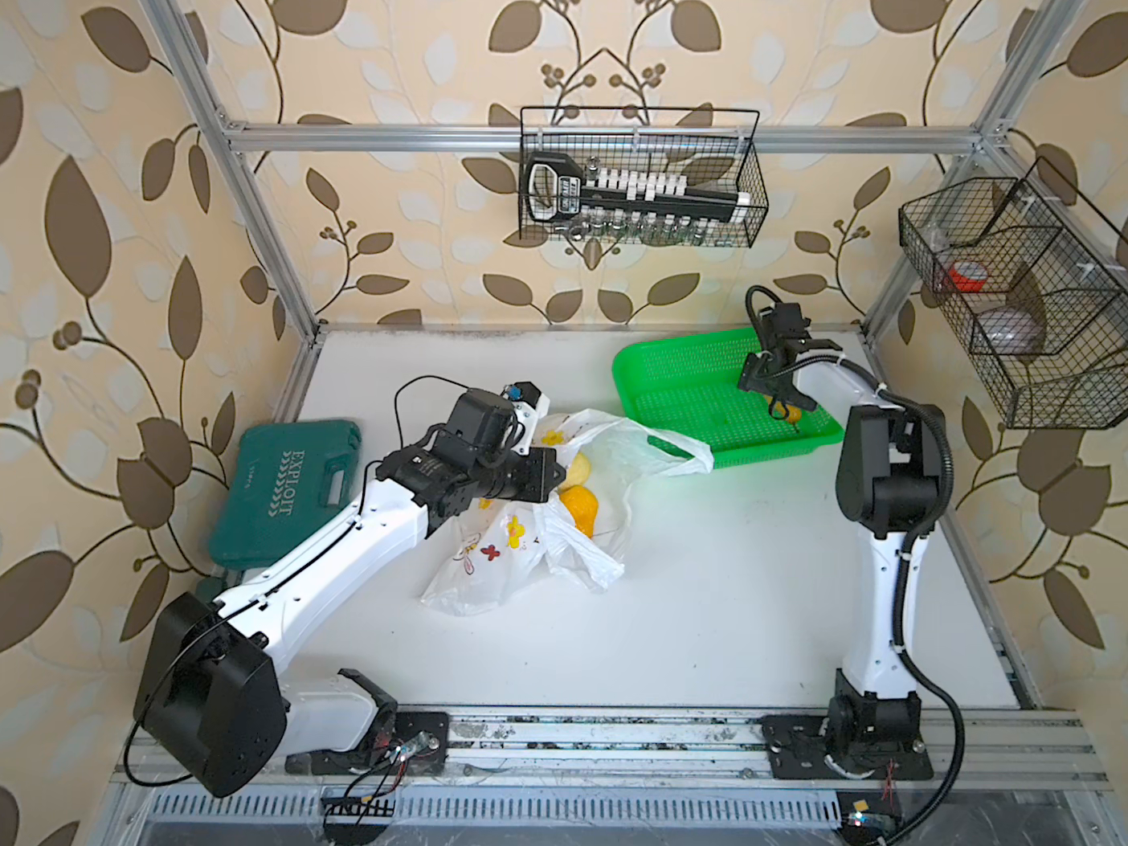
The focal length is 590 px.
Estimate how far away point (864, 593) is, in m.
0.65
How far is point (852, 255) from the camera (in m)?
1.12
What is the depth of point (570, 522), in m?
0.74
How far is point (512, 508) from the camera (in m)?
0.79
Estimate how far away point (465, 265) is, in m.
1.16
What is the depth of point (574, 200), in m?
0.88
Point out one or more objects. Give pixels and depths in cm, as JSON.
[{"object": "red tape roll", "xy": [968, 276], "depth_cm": 82.8}, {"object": "black white tool set", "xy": [560, 187], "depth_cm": 85.6}]
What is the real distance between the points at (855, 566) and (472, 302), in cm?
84.8
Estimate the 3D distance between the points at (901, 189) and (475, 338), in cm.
82.9
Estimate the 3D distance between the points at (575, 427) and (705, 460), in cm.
19.0
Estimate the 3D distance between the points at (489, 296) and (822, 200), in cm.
64.5
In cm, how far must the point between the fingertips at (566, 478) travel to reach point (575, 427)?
9.3
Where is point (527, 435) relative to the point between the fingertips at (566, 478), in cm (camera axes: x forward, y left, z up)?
-7.4, 4.9, 6.4
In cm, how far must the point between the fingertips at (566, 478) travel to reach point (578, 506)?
13.4
